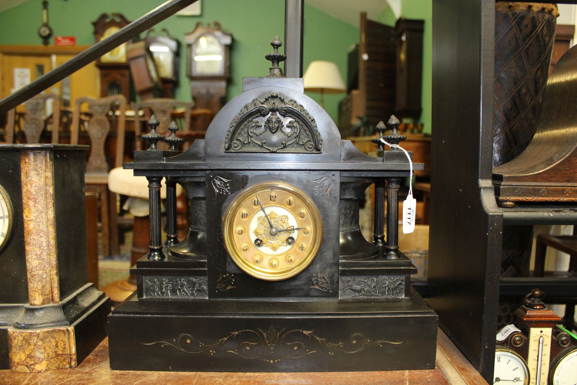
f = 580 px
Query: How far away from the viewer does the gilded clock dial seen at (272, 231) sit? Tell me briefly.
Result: Measured from the camera, the gilded clock dial seen at (272, 231) is 29.9 in away.
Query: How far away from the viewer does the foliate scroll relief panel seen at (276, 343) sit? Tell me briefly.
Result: Measured from the camera, the foliate scroll relief panel seen at (276, 343) is 28.9 in away.
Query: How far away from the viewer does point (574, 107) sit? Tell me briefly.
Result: Measured from the camera, point (574, 107) is 30.5 in away.
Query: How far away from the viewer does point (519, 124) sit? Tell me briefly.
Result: Measured from the camera, point (519, 124) is 35.1 in away.
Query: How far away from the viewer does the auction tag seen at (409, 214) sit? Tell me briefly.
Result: Measured from the camera, the auction tag seen at (409, 214) is 30.8 in away.
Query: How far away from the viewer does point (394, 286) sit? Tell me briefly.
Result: Measured from the camera, point (394, 286) is 30.6 in away.
